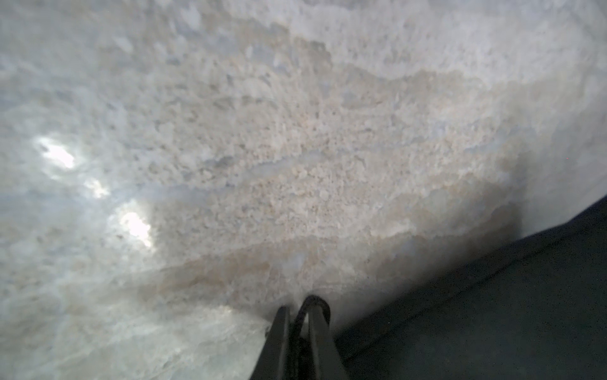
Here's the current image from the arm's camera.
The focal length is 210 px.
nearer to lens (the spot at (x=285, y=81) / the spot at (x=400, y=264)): The spot at (x=285, y=81)
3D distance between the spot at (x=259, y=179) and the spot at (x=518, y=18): 4.6 in
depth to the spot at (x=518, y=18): 3.3 in
